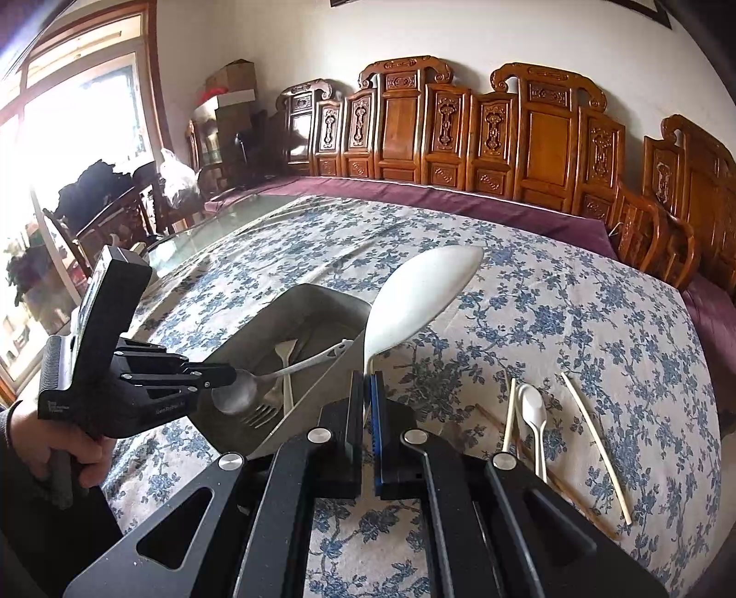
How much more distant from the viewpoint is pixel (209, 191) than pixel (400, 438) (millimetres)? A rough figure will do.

roughly 1432 millimeters

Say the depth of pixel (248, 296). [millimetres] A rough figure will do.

roughly 432 millimeters

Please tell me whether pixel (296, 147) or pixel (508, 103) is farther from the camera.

pixel (296, 147)

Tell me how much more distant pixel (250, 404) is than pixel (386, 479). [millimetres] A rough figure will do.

roughly 183 millimeters

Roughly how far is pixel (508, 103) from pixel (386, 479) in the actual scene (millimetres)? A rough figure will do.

roughly 1352 millimeters

